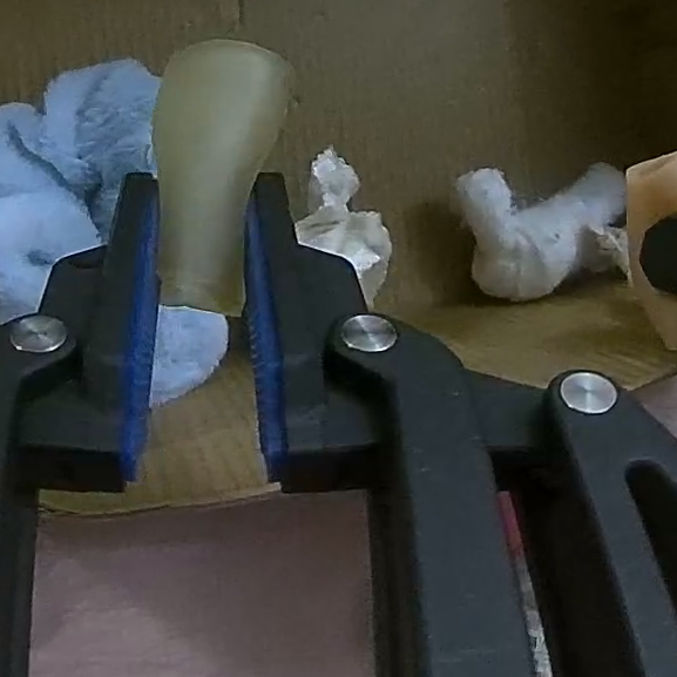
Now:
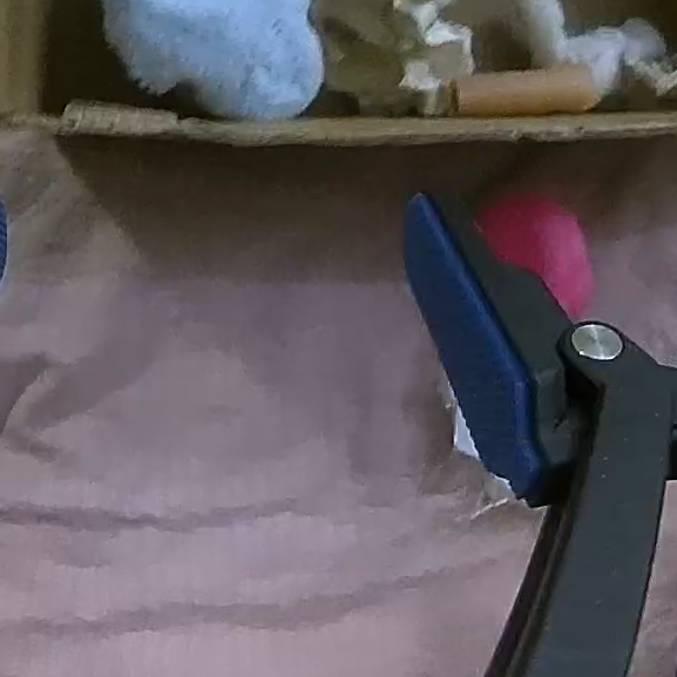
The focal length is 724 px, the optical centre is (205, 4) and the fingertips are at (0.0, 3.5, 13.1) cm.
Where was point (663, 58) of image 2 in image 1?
[631, 218]
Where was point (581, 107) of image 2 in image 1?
[535, 295]
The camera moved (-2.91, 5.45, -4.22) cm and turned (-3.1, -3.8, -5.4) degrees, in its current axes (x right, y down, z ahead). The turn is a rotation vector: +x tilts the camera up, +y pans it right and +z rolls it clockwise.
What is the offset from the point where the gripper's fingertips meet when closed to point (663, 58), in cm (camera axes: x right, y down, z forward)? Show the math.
Match in image 1: (631, 218)
Lens distortion: too large to triangulate
Depth by eye ~ 25.5 cm
Right of the camera ~ 18.9 cm
Down from the camera ~ 2.2 cm
Offset = (right, down, depth) - fingertips = (18.9, 2.2, 25.5) - (0.0, 3.5, 13.1) = (18.9, -1.3, 12.4) cm
Would closing now pinch that exact spot? no
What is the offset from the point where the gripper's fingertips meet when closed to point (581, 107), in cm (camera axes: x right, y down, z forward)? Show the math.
Match in image 1: (535, 295)
Lens distortion: too large to triangulate
Depth by eye ~ 23.0 cm
Right of the camera ~ 13.3 cm
Down from the camera ~ 3.7 cm
Offset = (right, down, depth) - fingertips = (13.3, 3.7, 23.0) - (0.0, 3.5, 13.1) = (13.3, 0.2, 9.9) cm
Would closing now pinch that exact spot? no
